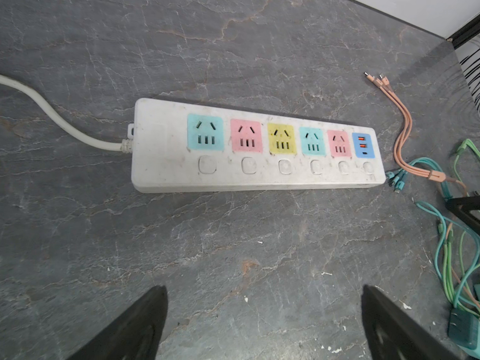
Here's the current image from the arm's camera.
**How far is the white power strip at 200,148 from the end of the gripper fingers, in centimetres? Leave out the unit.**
14.3

